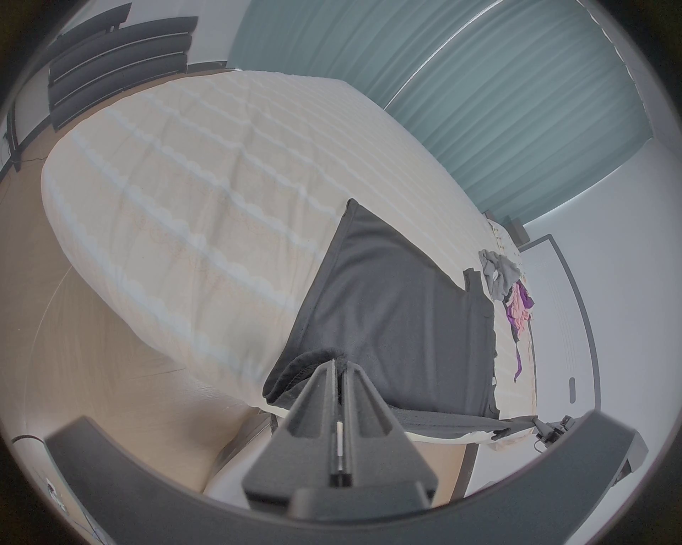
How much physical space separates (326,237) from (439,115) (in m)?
1.587

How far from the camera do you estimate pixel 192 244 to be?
15.4 cm

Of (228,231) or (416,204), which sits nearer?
(228,231)

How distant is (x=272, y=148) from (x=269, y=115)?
0.431 feet

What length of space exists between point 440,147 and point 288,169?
1.568 metres

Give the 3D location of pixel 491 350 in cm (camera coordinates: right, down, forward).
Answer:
(43.2, 22.1, 41.4)

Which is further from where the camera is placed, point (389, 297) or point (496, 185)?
point (496, 185)

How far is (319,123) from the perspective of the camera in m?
0.388

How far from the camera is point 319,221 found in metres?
0.258

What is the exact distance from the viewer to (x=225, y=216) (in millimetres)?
184

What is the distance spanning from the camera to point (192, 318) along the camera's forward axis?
0.137 m

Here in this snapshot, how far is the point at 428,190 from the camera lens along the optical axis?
593 mm

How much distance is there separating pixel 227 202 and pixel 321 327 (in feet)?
0.601

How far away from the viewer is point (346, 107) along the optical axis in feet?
1.888

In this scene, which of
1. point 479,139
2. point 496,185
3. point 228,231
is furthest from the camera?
point 496,185

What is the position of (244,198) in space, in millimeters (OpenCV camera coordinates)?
(-120, -92, 206)

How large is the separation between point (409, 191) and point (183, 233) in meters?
0.525

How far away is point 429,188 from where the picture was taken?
619mm

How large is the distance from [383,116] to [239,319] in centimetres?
118.9

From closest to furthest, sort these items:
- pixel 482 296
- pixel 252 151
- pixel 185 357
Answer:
pixel 185 357, pixel 252 151, pixel 482 296

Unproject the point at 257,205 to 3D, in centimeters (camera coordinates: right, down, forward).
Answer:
(-10.4, -8.5, 21.3)

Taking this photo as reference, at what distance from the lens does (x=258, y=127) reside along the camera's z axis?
0.268m

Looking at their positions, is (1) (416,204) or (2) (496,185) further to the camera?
(2) (496,185)
